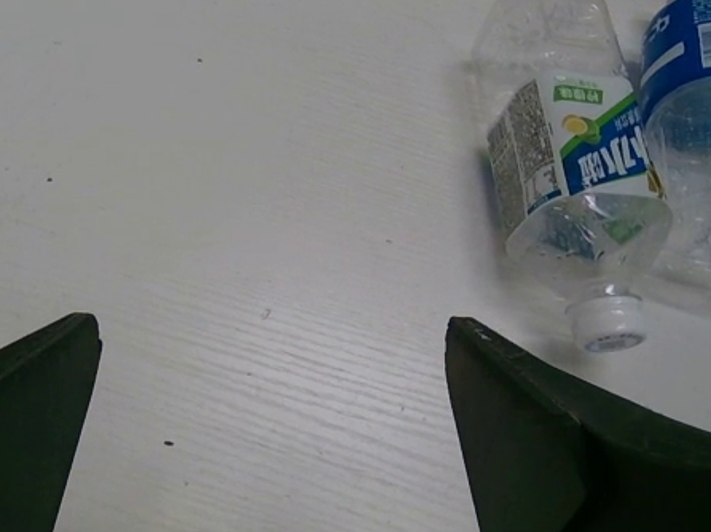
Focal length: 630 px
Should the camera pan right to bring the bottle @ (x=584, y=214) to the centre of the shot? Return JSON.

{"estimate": "yes"}

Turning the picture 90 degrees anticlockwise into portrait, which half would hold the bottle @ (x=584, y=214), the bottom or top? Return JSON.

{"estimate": "top"}

